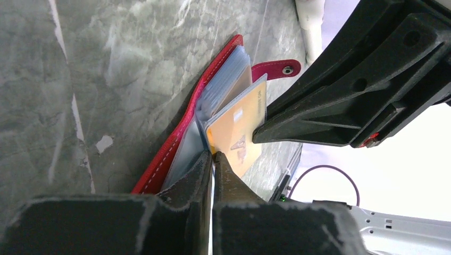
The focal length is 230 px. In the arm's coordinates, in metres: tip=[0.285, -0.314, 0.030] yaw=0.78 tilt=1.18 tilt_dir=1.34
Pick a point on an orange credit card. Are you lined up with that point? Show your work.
Orange credit card: pixel (236, 130)
Spot straight below the gripper: (193, 150)
Error right in the image ≈ 0.016 m
Error up in the image ≈ 0.014 m
Image right, in the arm's axes = (cos(yaw), sin(yaw)) = (cos(0.78), sin(0.78)) = (0.711, 0.703)
Image up, in the arm's axes = (-sin(yaw), cos(yaw)) = (-0.703, 0.711)
Move = error right × image right + error up × image up = 0.016 × (0.711, 0.703) + 0.014 × (-0.703, 0.711) = (0.002, 0.021) m
New position = tip + move = (0.285, -0.314) + (0.002, 0.021) = (0.287, -0.293) m
Length of the move = √(0.002² + 0.021²) = 0.021 m
Lined up (within 0.02 m)? 0.021 ≥ 0.02, so no
